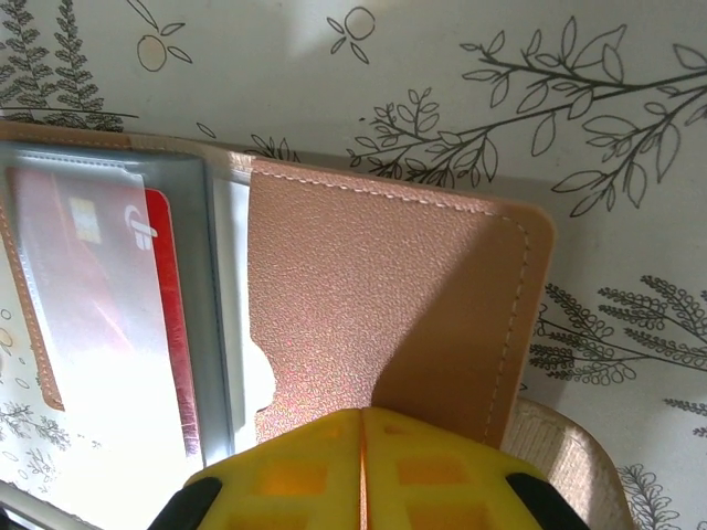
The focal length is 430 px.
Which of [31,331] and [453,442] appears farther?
[31,331]

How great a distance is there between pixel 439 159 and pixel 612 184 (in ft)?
0.100

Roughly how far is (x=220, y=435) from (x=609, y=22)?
0.418 feet

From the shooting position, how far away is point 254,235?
0.089 meters

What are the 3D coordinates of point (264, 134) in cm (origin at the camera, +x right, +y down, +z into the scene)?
(-2.1, -2.9, 9.6)

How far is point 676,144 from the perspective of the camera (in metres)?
0.068

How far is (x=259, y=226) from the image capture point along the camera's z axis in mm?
87

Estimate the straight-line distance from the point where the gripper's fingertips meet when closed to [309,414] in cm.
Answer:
1.3

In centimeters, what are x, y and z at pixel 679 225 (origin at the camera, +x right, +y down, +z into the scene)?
(5.5, -0.7, 7.2)

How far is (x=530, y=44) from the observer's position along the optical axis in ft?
0.234

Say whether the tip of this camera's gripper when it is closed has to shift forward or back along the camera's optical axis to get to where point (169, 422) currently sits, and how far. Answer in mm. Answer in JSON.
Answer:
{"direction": "forward", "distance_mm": 28}

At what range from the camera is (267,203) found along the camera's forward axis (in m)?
0.085

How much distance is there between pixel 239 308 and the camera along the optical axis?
103 millimetres

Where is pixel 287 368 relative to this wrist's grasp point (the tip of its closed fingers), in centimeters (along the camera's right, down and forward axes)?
(-1.7, -1.2, 0.3)

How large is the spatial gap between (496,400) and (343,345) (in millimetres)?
31

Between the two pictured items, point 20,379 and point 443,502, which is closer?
point 443,502

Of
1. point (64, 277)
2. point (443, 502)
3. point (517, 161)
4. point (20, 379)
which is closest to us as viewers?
point (443, 502)

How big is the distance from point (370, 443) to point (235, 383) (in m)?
0.053

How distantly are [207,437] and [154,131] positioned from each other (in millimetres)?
82

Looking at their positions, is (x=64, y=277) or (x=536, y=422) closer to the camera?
(x=536, y=422)

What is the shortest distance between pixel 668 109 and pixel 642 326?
0.038m

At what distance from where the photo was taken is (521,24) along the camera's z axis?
0.232ft

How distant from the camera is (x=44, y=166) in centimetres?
10.2

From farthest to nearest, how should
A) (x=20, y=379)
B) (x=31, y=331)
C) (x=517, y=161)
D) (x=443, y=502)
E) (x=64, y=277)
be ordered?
(x=20, y=379)
(x=31, y=331)
(x=64, y=277)
(x=517, y=161)
(x=443, y=502)

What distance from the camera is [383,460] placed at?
0.068 meters

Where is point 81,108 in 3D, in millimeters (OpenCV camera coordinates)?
(-74, -42, 114)

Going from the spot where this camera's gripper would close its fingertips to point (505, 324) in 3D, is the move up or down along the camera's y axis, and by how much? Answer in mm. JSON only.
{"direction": "up", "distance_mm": 26}
